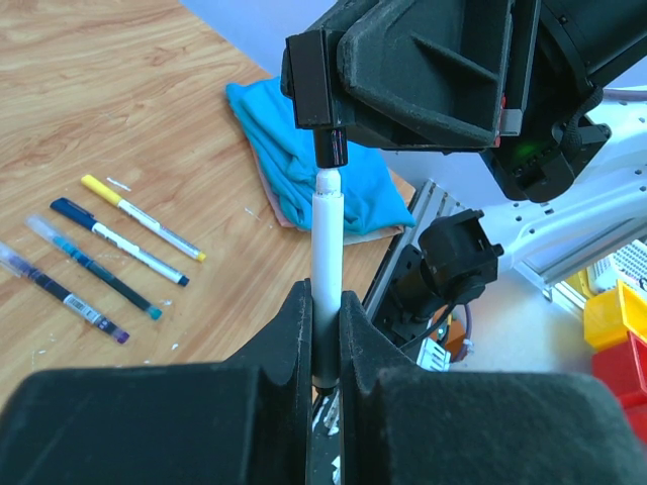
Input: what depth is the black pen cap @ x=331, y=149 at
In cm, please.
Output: That's 10.5 cm.
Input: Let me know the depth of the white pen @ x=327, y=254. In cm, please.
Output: Around 11.3 cm.
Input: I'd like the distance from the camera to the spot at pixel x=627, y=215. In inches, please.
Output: 15.3 in from the camera.
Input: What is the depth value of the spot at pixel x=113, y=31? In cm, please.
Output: That's 54.3 cm.
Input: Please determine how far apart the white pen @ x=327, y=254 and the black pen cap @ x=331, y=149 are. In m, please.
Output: It's about 0.029 m.
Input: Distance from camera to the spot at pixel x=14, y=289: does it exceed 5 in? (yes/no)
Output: yes
